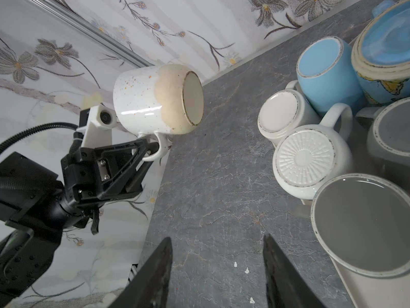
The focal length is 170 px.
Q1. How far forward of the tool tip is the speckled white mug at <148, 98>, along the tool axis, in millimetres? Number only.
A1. 148

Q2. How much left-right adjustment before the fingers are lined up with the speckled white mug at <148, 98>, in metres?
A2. left 0.081

